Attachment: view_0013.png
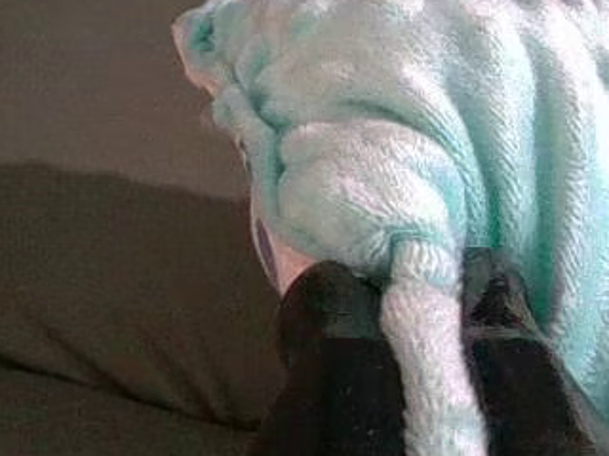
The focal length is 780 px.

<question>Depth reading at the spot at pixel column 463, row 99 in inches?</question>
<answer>4.3</answer>
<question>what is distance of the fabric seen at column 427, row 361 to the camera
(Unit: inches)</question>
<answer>2.7</answer>
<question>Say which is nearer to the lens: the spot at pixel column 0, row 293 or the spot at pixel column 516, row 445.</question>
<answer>spot at pixel column 516, row 445</answer>
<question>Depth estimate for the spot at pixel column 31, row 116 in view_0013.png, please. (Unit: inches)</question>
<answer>13.3</answer>
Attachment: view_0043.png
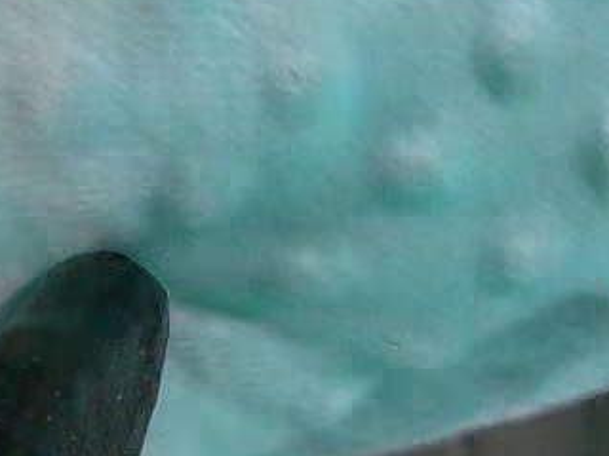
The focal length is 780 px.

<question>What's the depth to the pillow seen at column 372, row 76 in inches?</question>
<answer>3.6</answer>
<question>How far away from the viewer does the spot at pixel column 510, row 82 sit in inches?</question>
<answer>3.8</answer>
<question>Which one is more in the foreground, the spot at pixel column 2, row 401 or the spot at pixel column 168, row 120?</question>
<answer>spot at pixel column 2, row 401</answer>
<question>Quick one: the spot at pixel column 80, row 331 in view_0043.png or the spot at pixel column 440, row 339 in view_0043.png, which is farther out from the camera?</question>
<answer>spot at pixel column 440, row 339 in view_0043.png</answer>
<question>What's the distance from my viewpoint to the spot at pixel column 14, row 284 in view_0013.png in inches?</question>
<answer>11.5</answer>
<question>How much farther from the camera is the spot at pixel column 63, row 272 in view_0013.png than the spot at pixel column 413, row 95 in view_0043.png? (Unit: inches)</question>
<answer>7.9</answer>
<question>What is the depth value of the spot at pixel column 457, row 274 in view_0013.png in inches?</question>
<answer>3.5</answer>
